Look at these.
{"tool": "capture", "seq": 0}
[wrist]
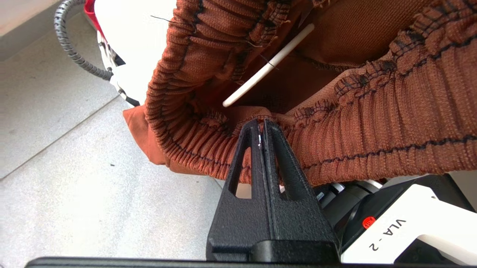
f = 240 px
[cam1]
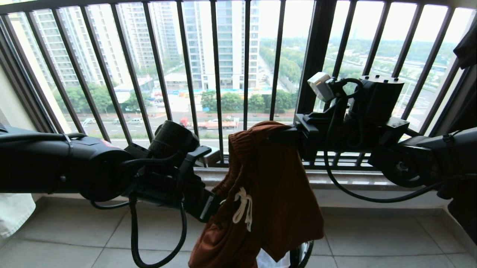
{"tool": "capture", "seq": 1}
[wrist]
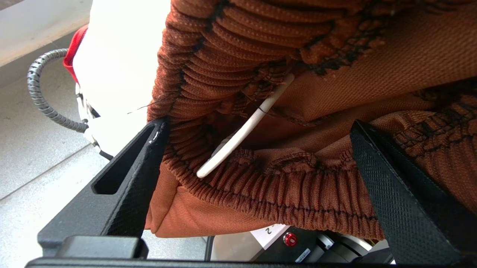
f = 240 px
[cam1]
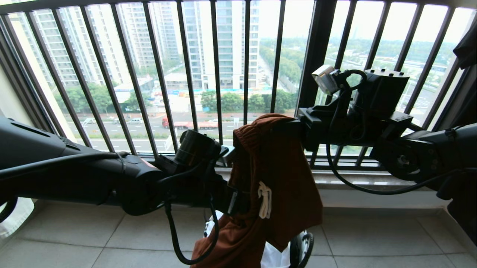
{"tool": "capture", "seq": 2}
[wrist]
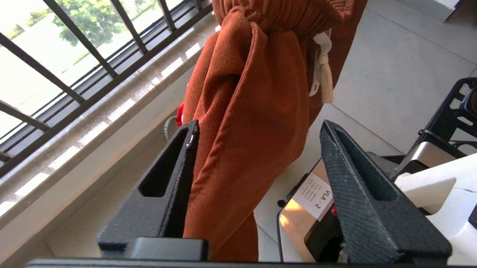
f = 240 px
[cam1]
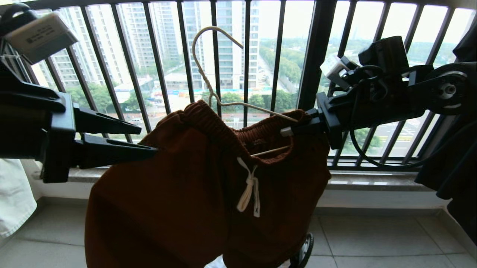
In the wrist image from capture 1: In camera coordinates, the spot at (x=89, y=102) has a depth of 33.1 centimetres.
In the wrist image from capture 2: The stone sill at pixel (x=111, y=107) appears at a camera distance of 83.7 centimetres.
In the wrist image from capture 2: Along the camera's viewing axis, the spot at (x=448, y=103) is 52.7 centimetres out.
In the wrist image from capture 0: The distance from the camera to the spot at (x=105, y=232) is 69.1 centimetres.
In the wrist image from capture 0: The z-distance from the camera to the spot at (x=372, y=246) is 32.4 centimetres.
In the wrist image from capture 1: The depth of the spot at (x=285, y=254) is 49.7 centimetres.
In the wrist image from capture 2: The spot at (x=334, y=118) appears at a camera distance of 103.1 centimetres.
